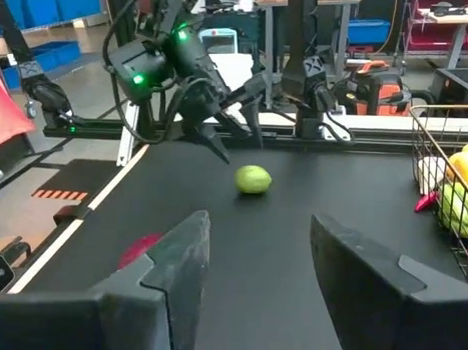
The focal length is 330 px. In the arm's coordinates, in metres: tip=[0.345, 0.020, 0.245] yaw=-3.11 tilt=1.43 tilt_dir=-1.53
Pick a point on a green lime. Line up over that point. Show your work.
Green lime: pixel (253, 178)
Spot straight below the gripper: below the image
Gap right in the image ~ 0.012 m
Gap up in the image ~ 0.377 m
Image right, in the arm's axes = (cos(yaw), sin(yaw)) = (cos(-3.11), sin(-3.11)) = (-1.000, -0.032)
Image up, in the arm's axes = (-sin(yaw), cos(yaw)) = (0.032, -1.000)
Move = gap right * image right + gap up * image up = 0.012 * (-1.000, -0.032) + 0.377 * (0.032, -1.000) = (0.000, -0.377) m
Goal = tip + move = (0.345, 0.020) + (0.000, -0.377) = (0.345, -0.357) m
Length of the move = sqrt(0.000**2 + (-0.377)**2) = 0.377 m
Lined up already (within 0.02 m)? 0.377 >= 0.02, so no
